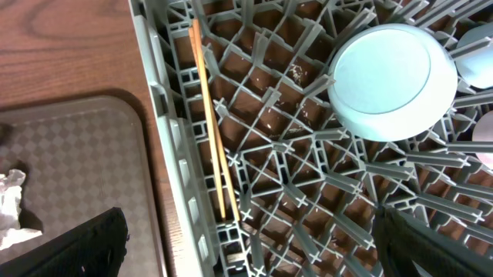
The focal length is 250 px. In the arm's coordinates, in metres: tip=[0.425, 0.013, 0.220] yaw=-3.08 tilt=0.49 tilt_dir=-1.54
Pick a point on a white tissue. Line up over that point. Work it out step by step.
White tissue: pixel (14, 235)
Where the gripper would land: (242, 176)
Gap right in the image ~ -0.276 m
Gap up in the image ~ -0.072 m
Image right, in the arm's axes = (cos(yaw), sin(yaw)) = (cos(-3.08), sin(-3.08)) = (-0.998, -0.062)
Image up, in the arm's axes = (-sin(yaw), cos(yaw)) = (0.062, -0.998)
Move = gap right * image right + gap up * image up = -0.276 * (-0.998, -0.062) + (-0.072) * (0.062, -0.998) = (0.271, 0.089) m
New position = tip + move = (0.425, 0.013) + (0.271, 0.089) = (0.696, 0.102) m
Distance to move = sqrt(0.271**2 + 0.089**2) = 0.285 m
Lined up already (within 0.02 m)? 0.285 >= 0.02, so no
